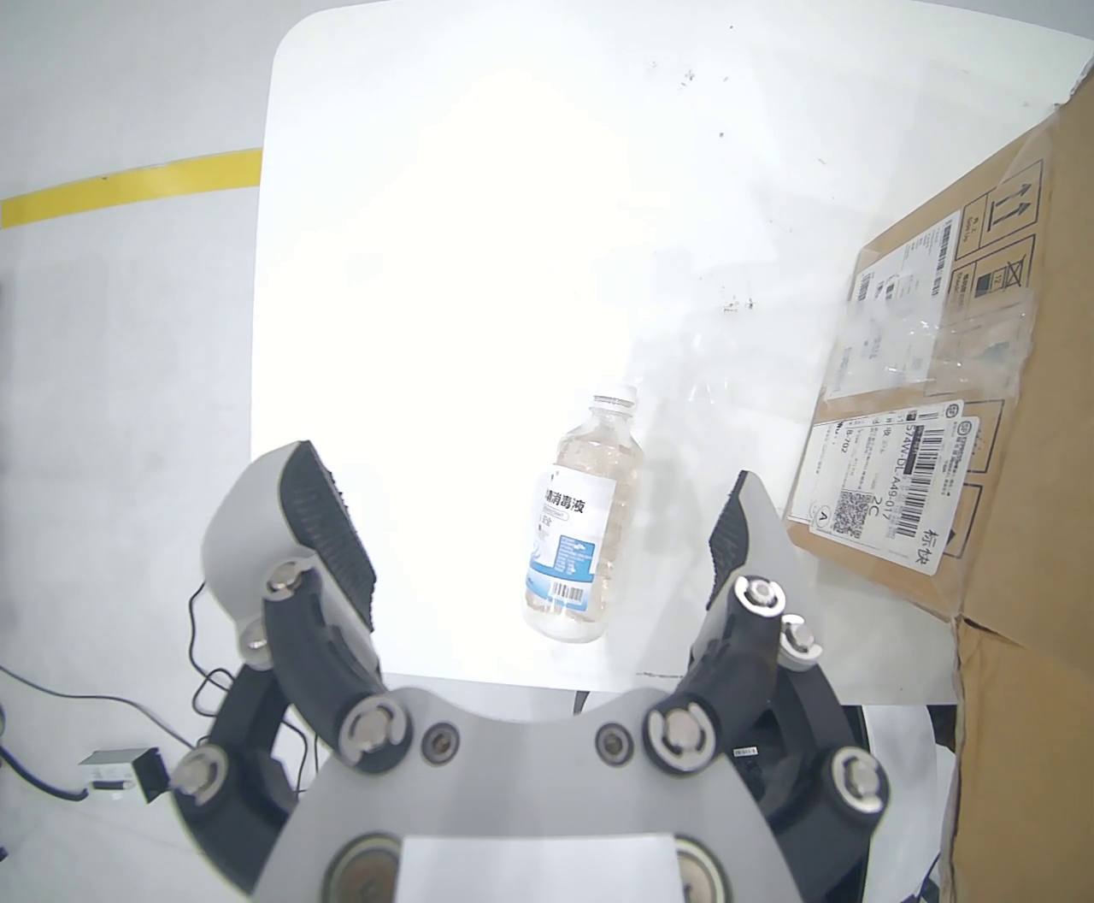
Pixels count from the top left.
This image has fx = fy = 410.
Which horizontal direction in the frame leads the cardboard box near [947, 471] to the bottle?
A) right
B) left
B)
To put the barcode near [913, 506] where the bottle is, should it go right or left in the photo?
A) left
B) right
A)
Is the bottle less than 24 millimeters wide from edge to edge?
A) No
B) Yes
A)
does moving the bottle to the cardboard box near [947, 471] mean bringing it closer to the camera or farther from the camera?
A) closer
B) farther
A)
